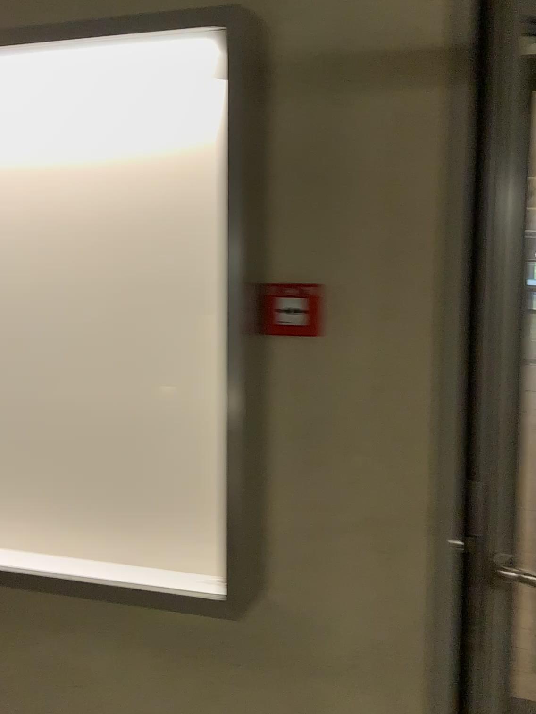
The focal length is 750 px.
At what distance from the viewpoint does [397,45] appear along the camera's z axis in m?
1.78

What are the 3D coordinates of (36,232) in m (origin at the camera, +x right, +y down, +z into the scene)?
(-0.66, -0.36, 2.16)

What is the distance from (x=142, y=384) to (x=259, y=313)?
1.39 ft

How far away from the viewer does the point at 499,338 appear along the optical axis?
4.51 ft

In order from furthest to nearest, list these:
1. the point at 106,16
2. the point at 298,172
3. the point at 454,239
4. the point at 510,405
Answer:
the point at 106,16 > the point at 298,172 > the point at 454,239 > the point at 510,405

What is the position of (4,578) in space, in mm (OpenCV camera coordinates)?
(-756, 637, 2220)

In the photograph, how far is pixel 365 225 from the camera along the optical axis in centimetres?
185

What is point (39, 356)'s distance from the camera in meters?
2.19

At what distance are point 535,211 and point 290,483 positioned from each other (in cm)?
97

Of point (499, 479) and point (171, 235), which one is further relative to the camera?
point (171, 235)

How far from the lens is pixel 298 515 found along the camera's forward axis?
2.00 meters

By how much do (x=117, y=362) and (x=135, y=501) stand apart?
39cm

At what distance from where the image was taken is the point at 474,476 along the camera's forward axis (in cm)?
156

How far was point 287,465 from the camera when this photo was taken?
1993 mm

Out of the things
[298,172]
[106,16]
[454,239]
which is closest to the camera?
[454,239]

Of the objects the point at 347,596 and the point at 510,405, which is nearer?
the point at 510,405

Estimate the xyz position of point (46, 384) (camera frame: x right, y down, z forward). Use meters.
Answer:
(-0.63, 0.08, 2.19)

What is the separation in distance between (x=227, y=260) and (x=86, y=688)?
1.35 metres

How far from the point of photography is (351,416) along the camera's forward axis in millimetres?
1919

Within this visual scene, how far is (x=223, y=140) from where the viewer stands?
74.8 inches

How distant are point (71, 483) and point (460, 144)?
55.4 inches

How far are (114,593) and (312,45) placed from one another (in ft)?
4.94
